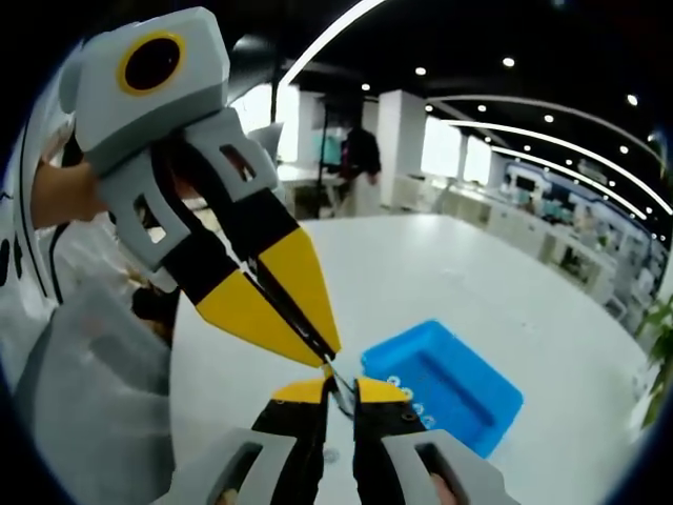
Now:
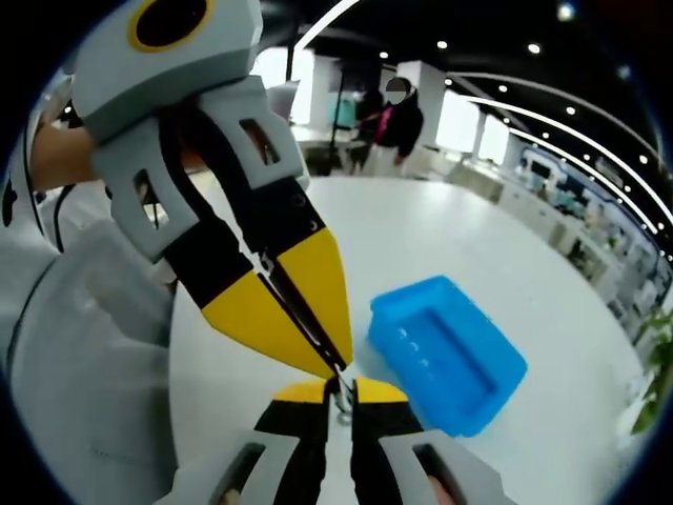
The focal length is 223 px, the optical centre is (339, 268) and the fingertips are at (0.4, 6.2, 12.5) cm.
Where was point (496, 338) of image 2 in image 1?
[491, 375]
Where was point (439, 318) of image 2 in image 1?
[431, 360]
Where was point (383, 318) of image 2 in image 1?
[375, 367]
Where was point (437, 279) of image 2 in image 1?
[428, 324]
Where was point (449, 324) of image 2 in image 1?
[442, 364]
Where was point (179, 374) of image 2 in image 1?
[180, 415]
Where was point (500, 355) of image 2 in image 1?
[495, 390]
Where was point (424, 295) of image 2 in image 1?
[415, 341]
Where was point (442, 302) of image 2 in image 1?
[433, 345]
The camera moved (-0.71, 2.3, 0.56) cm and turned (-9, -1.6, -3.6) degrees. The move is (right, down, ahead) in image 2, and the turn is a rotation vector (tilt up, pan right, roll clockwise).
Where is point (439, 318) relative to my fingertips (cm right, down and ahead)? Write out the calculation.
Match in image 1: (431, 360)
Lens distortion: too large to triangulate
Depth by eye ~ 27.6 cm
Right of the camera ~ 13.5 cm
Down from the camera ~ 6.7 cm
Offset = (right, down, depth) - fingertips = (13.5, 6.7, 27.6) - (0.4, 6.2, 12.5) = (13.1, 0.5, 15.1) cm
Between the fingers? no
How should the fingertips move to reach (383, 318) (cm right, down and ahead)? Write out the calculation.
Match in image 1: (375, 367)
Lens distortion: too large to triangulate
Depth by eye ~ 21.4 cm
Right of the camera ~ 4.4 cm
Down from the camera ~ 4.9 cm
Offset = (right, down, depth) - fingertips = (4.4, 4.9, 21.4) - (0.4, 6.2, 12.5) = (4.0, -1.3, 8.9) cm
Between the fingers? no
